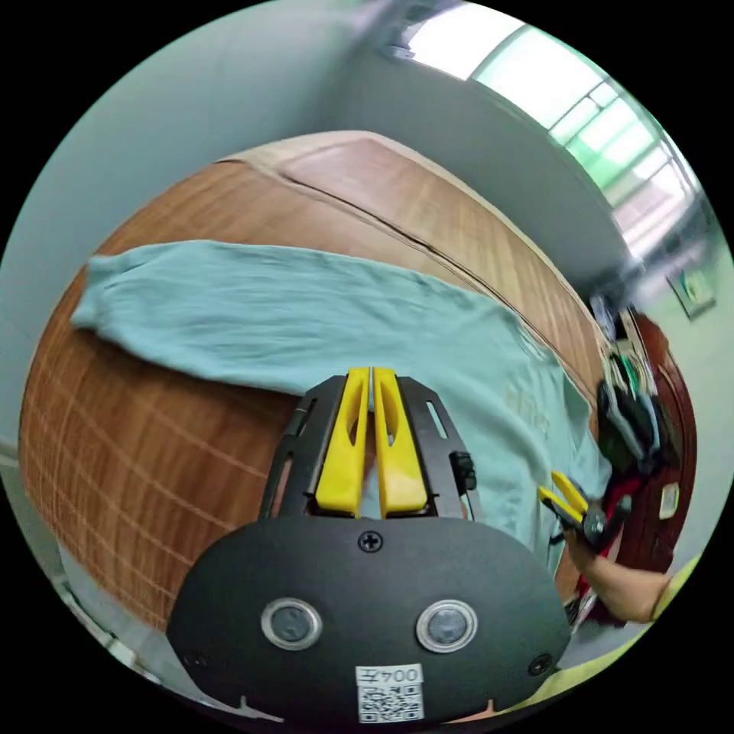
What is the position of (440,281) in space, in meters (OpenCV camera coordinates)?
(0.128, -0.163, 0.349)

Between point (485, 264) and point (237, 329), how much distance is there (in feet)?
1.906

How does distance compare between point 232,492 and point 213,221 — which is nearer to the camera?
point 232,492

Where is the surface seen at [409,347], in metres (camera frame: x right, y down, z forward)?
(0.056, -0.036, 0.292)

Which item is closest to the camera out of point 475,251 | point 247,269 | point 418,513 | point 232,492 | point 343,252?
point 418,513

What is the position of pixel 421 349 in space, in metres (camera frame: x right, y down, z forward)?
(0.075, -0.035, 0.298)

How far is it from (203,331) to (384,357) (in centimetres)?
22.6

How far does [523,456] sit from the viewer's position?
12.39 inches

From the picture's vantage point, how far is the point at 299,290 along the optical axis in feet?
0.874

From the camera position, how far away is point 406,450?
0.077 metres

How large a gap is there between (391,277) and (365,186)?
0.324m

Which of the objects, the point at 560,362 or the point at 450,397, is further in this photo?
the point at 560,362

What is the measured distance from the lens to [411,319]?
30.9cm

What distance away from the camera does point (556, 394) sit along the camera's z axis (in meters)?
0.424

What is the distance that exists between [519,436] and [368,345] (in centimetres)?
31.2

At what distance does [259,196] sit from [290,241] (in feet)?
0.521

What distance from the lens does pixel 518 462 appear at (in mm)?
306

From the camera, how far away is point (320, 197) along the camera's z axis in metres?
0.345

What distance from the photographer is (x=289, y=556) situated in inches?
1.59

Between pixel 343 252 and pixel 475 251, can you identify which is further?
pixel 475 251

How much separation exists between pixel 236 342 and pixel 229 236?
19.0cm

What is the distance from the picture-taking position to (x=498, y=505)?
0.268m

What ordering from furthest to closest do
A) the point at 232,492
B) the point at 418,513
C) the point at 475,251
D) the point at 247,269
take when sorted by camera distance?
the point at 475,251 > the point at 247,269 > the point at 232,492 > the point at 418,513
